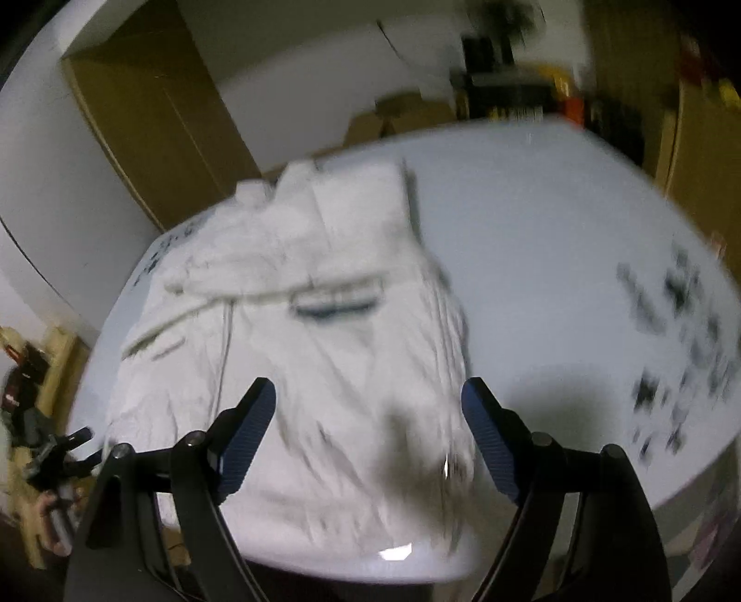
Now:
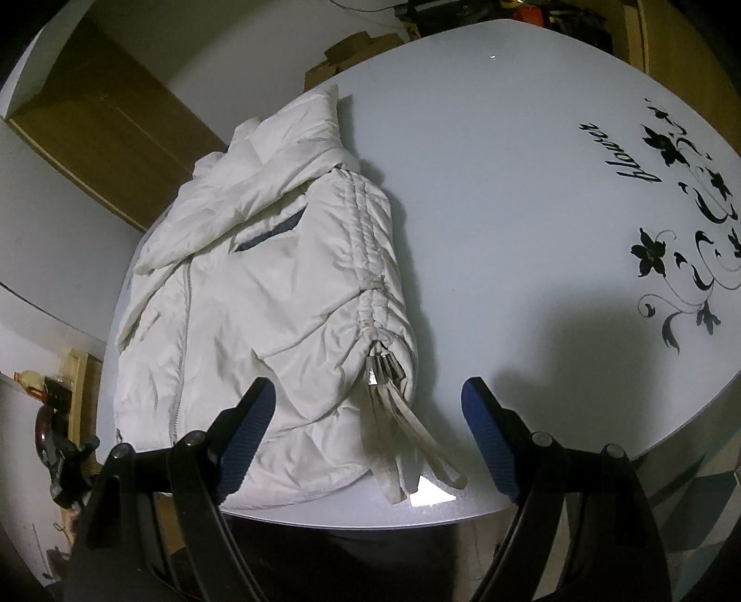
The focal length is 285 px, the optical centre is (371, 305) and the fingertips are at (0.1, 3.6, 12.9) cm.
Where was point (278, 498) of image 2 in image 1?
[336, 556]
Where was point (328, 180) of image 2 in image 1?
[413, 285]
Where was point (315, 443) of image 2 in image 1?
[380, 517]
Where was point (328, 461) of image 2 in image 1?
[388, 531]
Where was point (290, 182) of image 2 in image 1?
[371, 269]
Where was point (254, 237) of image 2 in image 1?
[318, 307]
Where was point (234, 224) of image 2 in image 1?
[300, 288]
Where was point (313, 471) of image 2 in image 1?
[376, 538]
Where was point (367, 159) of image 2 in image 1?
[434, 253]
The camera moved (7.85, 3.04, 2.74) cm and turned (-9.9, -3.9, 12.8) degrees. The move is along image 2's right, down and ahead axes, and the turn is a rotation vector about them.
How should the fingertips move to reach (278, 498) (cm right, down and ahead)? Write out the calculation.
Match in image 1: (336, 556)
Lens distortion: too large to triangulate
Depth: about 13.7 cm
Right of the camera: about -5.7 cm
Down from the camera: about 11.8 cm
Offset = (right, down, depth) - fingertips = (-5.7, 11.8, 13.7) - (0.1, 3.6, 12.9) = (-5.8, 8.2, 0.8) cm
Would closing now pinch that exact spot? no
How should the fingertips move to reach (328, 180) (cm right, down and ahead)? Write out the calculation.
Match in image 1: (413, 285)
Lens distortion: small
Without the rotation = (413, 285) rotated by (9.9, 3.9, -12.8) degrees = (423, 223)
Parallax in x = 423 - 328 = 95 px
Pixels from centre = 423 - 371 = 52 px
Depth = (focal length * move right - pixels from centre * move ahead) / parallax = (285 * 7.85 - 52 * 2.74) / 95 = (2237.25 - 142.48) / 95 = 2094.77 / 95 = 22.1 cm
Right of the camera: about -3.6 cm
Down from the camera: about -10.5 cm
Offset = (right, down, depth) - fingertips = (-3.6, -10.5, 22.1) - (0.1, 3.6, 12.9) = (-3.7, -14.1, 9.2) cm
Would closing now pinch that exact spot? no
